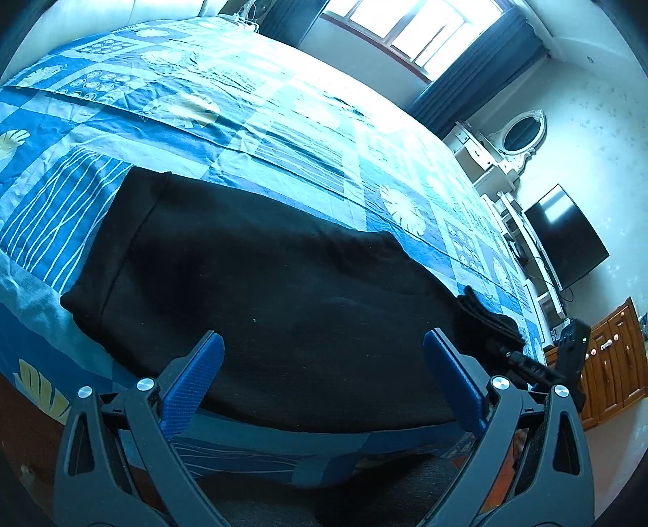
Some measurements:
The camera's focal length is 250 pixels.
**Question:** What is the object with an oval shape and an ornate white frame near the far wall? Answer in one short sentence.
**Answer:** It is a mirror.

**Question:** How far away from the viewer does the surface at (497, 206) sit (millimeters)? Answer in JSON.
**Answer:** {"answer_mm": 1952}

**Question:** What's the depth of the surface at (205, 147) in this frame (millimeters)? Answer in JSON.
**Answer:** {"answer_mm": 268}

**Question:** Depth reading at the bed near (284, 122) (millimeters)? Answer in JSON.
**Answer:** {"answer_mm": 406}

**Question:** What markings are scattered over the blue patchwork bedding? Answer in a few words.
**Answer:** Pale leaf or shell shapes and wavy lines

**Question:** dist the bed near (284, 122) to the surface at (267, 177) (millimeters)? Answer in JSON.
**Answer:** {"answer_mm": 190}

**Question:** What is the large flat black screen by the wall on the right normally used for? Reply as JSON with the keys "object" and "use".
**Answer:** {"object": "television", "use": "watching shows and videos"}

